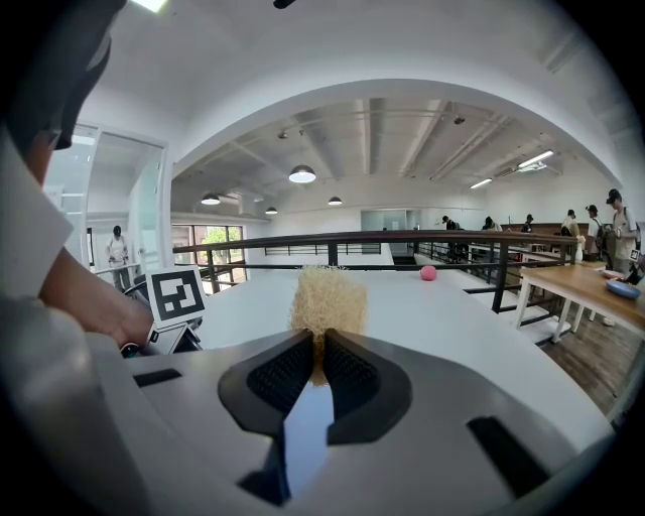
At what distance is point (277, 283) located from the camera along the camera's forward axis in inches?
29.46

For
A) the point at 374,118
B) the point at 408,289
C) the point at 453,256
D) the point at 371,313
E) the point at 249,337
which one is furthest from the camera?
the point at 453,256

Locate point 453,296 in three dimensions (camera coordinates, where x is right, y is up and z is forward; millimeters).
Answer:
(463, -146, 433)

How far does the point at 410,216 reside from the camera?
235.17 inches

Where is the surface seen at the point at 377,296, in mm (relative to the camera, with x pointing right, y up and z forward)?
(202, -151, 529)

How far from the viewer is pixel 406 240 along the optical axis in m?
0.90

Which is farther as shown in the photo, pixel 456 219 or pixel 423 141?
pixel 456 219

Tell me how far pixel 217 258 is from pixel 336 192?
5683 mm

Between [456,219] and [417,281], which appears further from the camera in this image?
[456,219]

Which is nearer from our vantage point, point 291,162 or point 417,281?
point 417,281

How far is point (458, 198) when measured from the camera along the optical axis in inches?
193.18

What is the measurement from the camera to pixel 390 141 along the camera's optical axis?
3550mm

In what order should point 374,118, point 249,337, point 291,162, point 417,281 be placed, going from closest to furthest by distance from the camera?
point 249,337
point 417,281
point 374,118
point 291,162

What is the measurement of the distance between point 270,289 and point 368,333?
1.578ft

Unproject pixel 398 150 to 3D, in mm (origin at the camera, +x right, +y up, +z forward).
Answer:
(2398, 3304, 3943)

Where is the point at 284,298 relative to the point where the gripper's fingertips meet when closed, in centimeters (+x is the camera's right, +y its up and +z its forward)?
(-13.6, -11.2, 45.3)

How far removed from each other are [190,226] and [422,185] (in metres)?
9.29

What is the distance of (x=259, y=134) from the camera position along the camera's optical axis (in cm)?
270.7

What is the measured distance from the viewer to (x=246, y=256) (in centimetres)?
676.2

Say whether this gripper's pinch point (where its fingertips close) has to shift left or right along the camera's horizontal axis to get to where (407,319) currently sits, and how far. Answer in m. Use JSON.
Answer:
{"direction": "right", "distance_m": 0.236}

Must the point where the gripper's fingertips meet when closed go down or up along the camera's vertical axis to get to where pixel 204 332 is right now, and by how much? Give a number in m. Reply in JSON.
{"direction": "down", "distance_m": 0.153}

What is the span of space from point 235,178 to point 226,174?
400 millimetres

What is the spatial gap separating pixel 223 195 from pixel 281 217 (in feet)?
9.78

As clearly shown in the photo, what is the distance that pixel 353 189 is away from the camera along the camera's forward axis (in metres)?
6.06

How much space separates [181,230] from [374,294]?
6.57m

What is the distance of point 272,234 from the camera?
23.575 feet

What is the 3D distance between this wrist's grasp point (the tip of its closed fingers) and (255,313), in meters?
0.41
